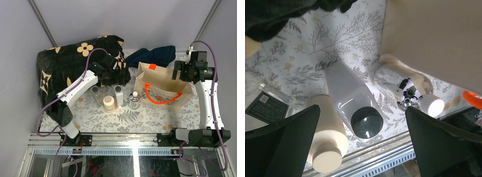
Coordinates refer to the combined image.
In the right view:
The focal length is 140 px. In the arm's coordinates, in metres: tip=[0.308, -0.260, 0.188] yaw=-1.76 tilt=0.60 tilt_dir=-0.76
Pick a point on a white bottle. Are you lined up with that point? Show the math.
White bottle: at (356, 107)
Spot straight below the gripper: (357, 103)
Error right in the picture ≈ -0.002 m
Error up in the picture ≈ -0.004 m
Picture right, in the arm's axes = (cos(yaw), sin(yaw)) = (cos(-1.76), sin(-1.76)) = (-0.188, -0.982)
Picture up, in the arm's axes = (-sin(yaw), cos(yaw)) = (0.982, -0.188)
Move = error right · picture right + error up · picture up = -0.002 · (-0.188, -0.982) + (-0.004) · (0.982, -0.188) = (-0.004, 0.003) m
New position = tip + move = (0.308, -0.260) + (-0.004, 0.003) = (0.304, -0.257) m
Distance to move = √((-0.004)² + 0.003²) = 0.005 m
Lined up (within 0.02 m)? 0.005 < 0.02, so yes
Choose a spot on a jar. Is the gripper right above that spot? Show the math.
Jar: at (328, 143)
Spot straight below the gripper: (357, 103)
Error right in the picture ≈ -0.034 m
Error up in the picture ≈ -0.071 m
Picture right, in the arm's axes = (cos(yaw), sin(yaw)) = (cos(-1.76), sin(-1.76)) = (-0.188, -0.982)
Picture up, in the arm's axes = (-sin(yaw), cos(yaw)) = (0.982, -0.188)
Move = error right · picture right + error up · picture up = -0.034 · (-0.188, -0.982) + (-0.071) · (0.982, -0.188) = (-0.063, 0.047) m
New position = tip + move = (0.308, -0.260) + (-0.063, 0.047) = (0.245, -0.213) m
Distance to move = √((-0.063)² + 0.047²) = 0.079 m
Lined up (within 0.02 m)? 0.079 ≥ 0.02, so no
